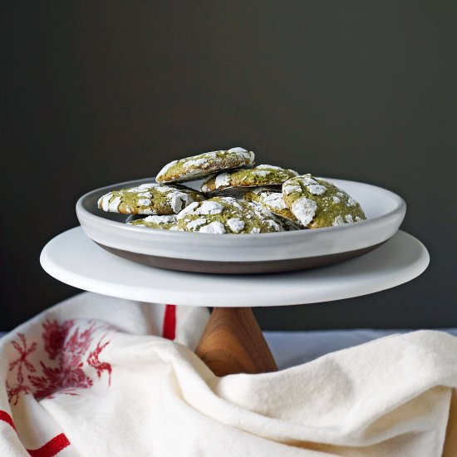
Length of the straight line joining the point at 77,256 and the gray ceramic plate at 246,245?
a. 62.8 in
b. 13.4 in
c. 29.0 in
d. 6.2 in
d
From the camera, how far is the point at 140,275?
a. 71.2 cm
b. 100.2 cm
a
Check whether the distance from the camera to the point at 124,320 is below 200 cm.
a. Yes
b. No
a
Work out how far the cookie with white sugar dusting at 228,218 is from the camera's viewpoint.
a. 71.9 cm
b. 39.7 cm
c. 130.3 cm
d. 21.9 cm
a
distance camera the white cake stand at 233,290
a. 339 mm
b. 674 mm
b
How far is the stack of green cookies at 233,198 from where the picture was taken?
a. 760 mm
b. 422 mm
a
